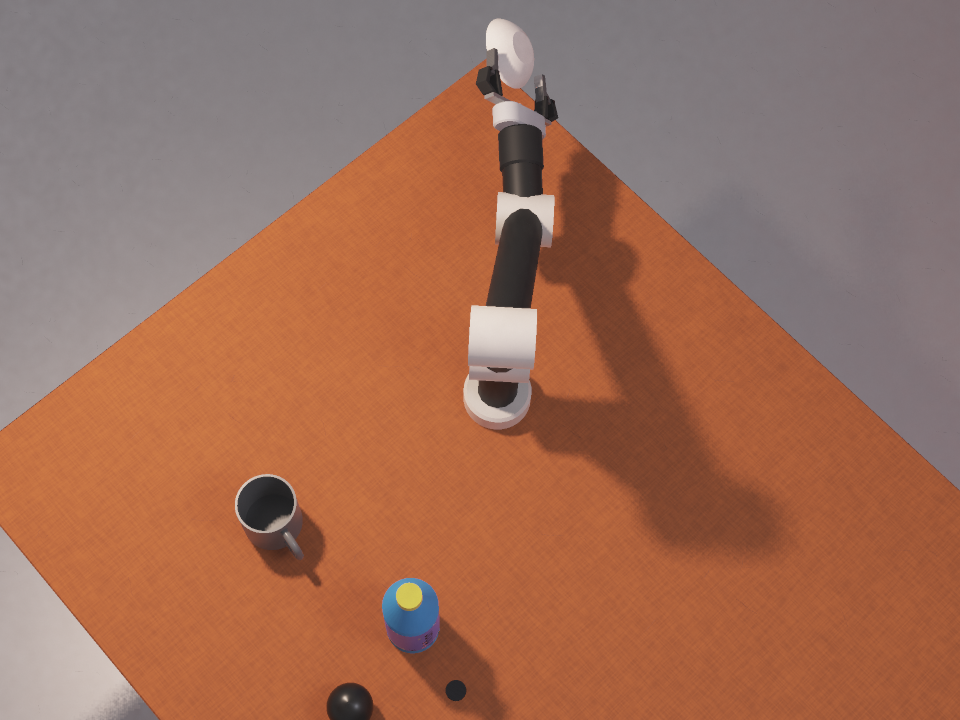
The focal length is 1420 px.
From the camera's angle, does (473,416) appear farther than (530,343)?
Yes

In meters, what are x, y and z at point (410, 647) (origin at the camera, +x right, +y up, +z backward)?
(-0.085, -0.351, -1.737)

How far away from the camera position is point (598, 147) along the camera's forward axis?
10.233 ft

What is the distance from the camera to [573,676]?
5.782 ft

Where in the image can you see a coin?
(456, 690)

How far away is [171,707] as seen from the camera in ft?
5.71

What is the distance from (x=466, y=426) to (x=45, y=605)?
1.21m

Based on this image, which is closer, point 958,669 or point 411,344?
point 958,669

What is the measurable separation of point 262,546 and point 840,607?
0.74 meters

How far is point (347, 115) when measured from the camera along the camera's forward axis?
10.303 ft

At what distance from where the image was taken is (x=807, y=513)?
184.9 cm

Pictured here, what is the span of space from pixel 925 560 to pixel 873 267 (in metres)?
1.30

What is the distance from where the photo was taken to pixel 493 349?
1.58 metres

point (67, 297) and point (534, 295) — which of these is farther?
point (67, 297)

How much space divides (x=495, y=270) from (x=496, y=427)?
25.4cm

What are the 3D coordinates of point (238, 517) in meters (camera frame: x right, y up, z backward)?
(-0.298, -0.194, -1.754)

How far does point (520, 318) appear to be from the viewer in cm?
158.1

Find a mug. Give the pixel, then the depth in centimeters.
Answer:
(270, 513), 183.3 centimeters

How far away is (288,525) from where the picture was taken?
1761 millimetres
